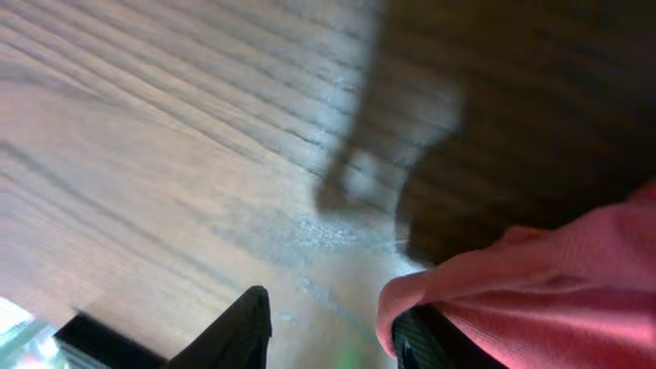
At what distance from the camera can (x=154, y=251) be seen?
16.7 cm

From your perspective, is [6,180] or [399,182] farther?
[6,180]

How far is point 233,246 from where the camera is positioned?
0.141 meters

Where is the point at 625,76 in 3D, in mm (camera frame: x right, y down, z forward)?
(60, -22, 67)

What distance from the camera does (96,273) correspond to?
203 mm

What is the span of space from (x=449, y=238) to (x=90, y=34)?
0.443ft

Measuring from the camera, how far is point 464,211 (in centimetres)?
9.5

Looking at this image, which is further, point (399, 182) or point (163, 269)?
point (163, 269)

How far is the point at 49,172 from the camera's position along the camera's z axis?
16.4cm

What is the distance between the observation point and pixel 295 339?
0.162 metres

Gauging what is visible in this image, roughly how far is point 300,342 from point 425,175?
4.42 inches

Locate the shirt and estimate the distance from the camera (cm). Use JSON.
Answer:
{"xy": [543, 287], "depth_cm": 8.6}

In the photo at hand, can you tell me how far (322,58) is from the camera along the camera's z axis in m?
0.088

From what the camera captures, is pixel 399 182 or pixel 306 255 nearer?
pixel 399 182

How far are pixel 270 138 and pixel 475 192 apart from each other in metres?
0.063

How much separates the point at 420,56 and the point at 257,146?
0.058m

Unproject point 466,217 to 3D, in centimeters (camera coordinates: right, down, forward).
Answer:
(4.0, 0.9, 9.6)

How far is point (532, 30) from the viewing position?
0.069 m
